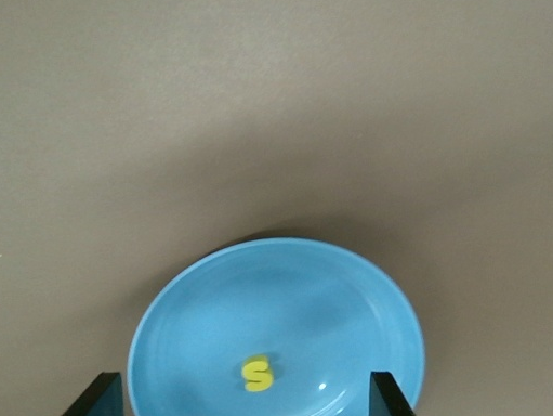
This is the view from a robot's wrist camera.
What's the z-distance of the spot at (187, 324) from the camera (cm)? 27.6 centimetres
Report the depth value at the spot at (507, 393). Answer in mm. 322 millimetres
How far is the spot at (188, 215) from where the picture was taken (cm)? 26.9 centimetres
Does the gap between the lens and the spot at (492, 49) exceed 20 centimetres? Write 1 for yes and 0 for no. 1
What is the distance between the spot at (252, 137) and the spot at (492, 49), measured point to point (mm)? 158 millimetres
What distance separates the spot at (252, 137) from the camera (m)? 0.262 metres
